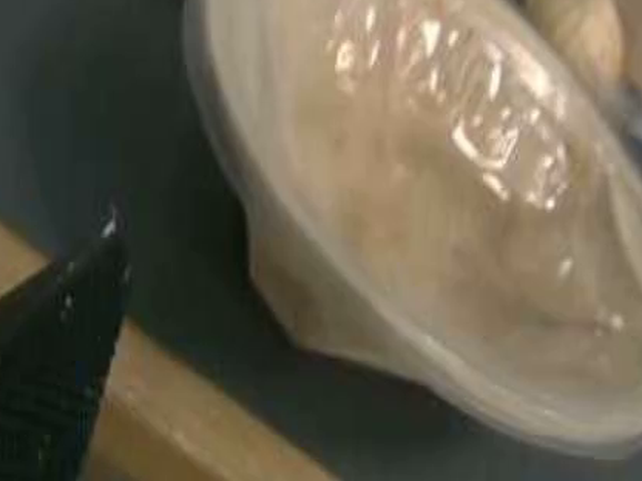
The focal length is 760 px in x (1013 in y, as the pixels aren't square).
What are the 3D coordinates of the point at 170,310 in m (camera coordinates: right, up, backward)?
(-0.044, -0.015, -0.230)

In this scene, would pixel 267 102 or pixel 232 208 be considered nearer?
pixel 267 102

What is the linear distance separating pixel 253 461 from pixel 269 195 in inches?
2.92

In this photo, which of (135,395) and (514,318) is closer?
(135,395)

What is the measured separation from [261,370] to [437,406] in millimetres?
75

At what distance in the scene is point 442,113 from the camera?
0.963 feet

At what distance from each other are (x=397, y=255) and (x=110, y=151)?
10.0cm

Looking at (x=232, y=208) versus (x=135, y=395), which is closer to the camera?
(x=135, y=395)

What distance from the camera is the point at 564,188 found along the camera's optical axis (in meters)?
0.309

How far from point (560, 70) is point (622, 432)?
0.421 ft

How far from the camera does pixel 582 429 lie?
213 millimetres

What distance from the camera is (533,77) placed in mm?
303

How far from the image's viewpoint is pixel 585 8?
1.457ft

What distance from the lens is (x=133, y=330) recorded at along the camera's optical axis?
8.63 inches

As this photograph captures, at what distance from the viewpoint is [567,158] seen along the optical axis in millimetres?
309

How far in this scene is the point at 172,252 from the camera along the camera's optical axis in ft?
0.784

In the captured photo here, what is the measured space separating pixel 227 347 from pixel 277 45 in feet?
0.234

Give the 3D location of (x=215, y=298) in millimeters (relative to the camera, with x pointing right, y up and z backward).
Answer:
(-33, -13, -241)

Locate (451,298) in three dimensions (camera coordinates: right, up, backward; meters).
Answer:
(0.048, -0.016, -0.275)

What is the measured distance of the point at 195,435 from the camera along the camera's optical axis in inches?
8.55
